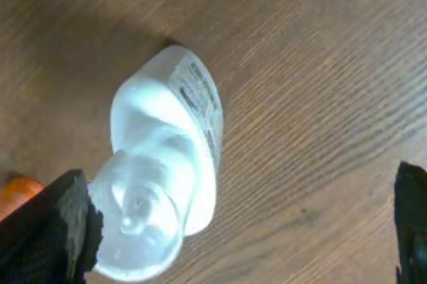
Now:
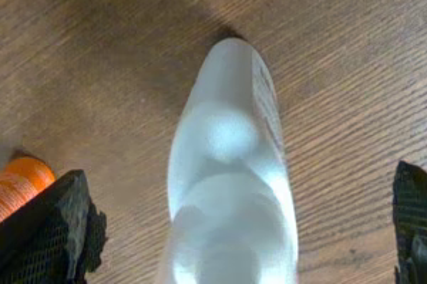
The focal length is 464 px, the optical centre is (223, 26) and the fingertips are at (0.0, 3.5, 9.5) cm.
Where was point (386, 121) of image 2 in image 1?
[308, 94]
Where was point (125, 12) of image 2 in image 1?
[86, 39]
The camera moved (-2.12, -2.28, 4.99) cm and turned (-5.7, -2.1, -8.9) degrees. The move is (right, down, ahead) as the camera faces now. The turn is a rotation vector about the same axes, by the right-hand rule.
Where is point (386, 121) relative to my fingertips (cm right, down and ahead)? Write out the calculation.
In image 1: (308, 94)
Lens distortion: small
Without the rotation = (308, 94) rotated by (5.7, 2.1, 8.9) degrees = (317, 61)
Parallax in x = 317 - 386 = -69 px
Pixels from centre = 317 - 223 = 94 px
Depth = (focal length * move right - pixels from centre * move ahead) / parallax = (464 * (-2.12) - 94 * 4.99) / (-69) = (-983.68 - 469.06) / (-69) = -1452.74 / (-69) = 21.1 cm
Right of the camera = (x - centre x) * depth / focal length = (386 - 223) * 21.1 / 464 = 7.4 cm
Down from the camera = (y - centre y) * depth / focal length = (121 - 26) * 21.1 / 464 = 4.3 cm
From the fingertips = (right, down, depth) - fingertips = (7.4, 4.3, 21.1) - (0.0, 3.5, 9.5) = (7.4, 0.8, 11.6) cm
Is that point where the fingertips would close? no
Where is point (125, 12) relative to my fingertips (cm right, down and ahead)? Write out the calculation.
In image 1: (86, 39)
Lens distortion: small
Without the rotation = (86, 39) rotated by (5.7, 2.1, 8.9) degrees = (107, -27)
Parallax in y = -27 - 12 = -39 px
Pixels from centre = -27 - 26 = -53 px
Depth = (focal length * move down - pixels from centre * move ahead) / parallax = (464 * (-2.28) - (-53) * 4.99) / (-39) = (-1057.92 - (-264.47)) / (-39) = -793.45 / (-39) = 20.3 cm
Right of the camera = (x - centre x) * depth / focal length = (125 - 223) * 20.3 / 464 = -4.3 cm
Down from the camera = (y - centre y) * depth / focal length = (12 - 26) * 20.3 / 464 = -0.6 cm
From the fingertips = (right, down, depth) - fingertips = (-4.3, -0.6, 20.3) - (0.0, 3.5, 9.5) = (-4.3, -4.1, 10.8) cm
Is that point where the fingertips would close? no
